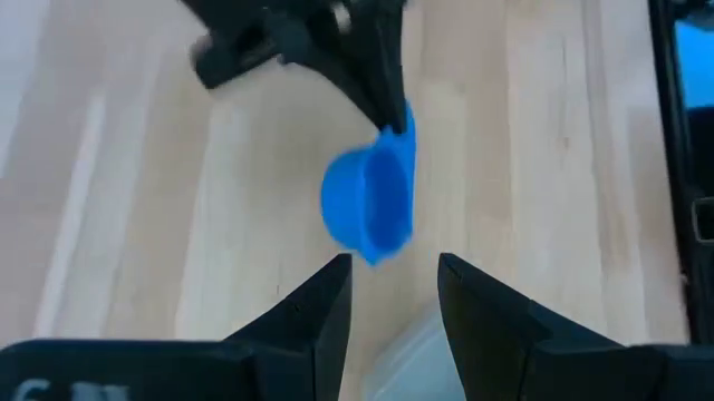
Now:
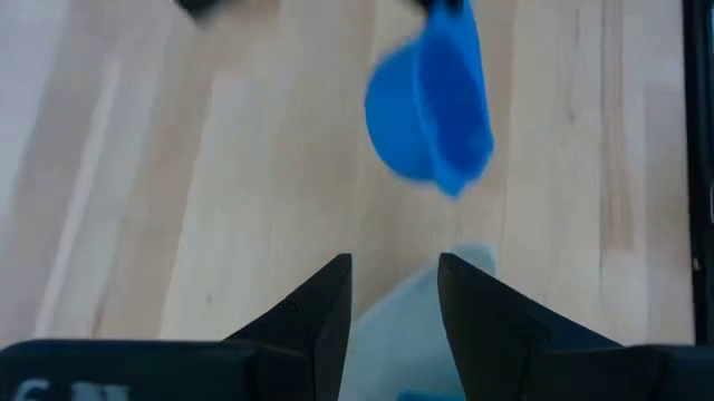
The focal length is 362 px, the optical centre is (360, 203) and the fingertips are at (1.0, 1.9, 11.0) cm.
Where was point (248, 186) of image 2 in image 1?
[252, 222]
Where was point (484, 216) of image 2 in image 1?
[493, 244]
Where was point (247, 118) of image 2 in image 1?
[249, 151]
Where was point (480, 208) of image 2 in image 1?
[489, 239]
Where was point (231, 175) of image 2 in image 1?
[234, 210]
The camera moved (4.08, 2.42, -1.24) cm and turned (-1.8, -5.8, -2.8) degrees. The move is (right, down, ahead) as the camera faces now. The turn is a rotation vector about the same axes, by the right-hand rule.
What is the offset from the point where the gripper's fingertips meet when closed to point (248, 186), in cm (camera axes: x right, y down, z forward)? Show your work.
In image 1: (252, 222)
Lens distortion: small
With the camera's turn undone = (252, 222) rotated by (1.8, 5.8, 2.8) degrees = (290, 206)
Disparity in x = 290 - 248 = 42 px
Pixels from centre = 290 - 360 = -70 px
Depth = (focal length * move right - pixels from centre * move ahead) / disparity = (362 * 4.08 - (-70) * (-1.24)) / 42 = (1476.96 - 86.8) / 42 = 1390.16 / 42 = 33.1 cm
Right of the camera = (x - centre x) * depth / focal length = (248 - 360) * 33.1 / 362 = -10.2 cm
Down from the camera = (y - centre y) * depth / focal length = (186 - 203) * 33.1 / 362 = -1.6 cm
Offset = (right, down, depth) - fingertips = (-10.2, -1.6, 33.1) - (1.0, 1.9, 11.0) = (-11.2, -3.5, 22.1) cm
Would closing now pinch that exact spot? no
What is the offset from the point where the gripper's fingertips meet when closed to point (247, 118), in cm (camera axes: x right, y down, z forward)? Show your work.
In image 1: (249, 151)
Lens distortion: small
With the camera's turn undone = (249, 151) rotated by (1.8, 5.8, 2.8) degrees = (290, 136)
Disparity in x = 290 - 247 = 43 px
Pixels from centre = 290 - 360 = -70 px
Depth = (focal length * move right - pixels from centre * move ahead) / disparity = (362 * 4.08 - (-70) * (-1.24)) / 43 = (1476.96 - 86.8) / 43 = 1390.16 / 43 = 32.3 cm
Right of the camera = (x - centre x) * depth / focal length = (247 - 360) * 32.3 / 362 = -10.1 cm
Down from the camera = (y - centre y) * depth / focal length = (118 - 203) * 32.3 / 362 = -7.6 cm
Offset = (right, down, depth) - fingertips = (-10.1, -7.6, 32.3) - (1.0, 1.9, 11.0) = (-11.1, -9.5, 21.3) cm
Would closing now pinch that exact spot? no
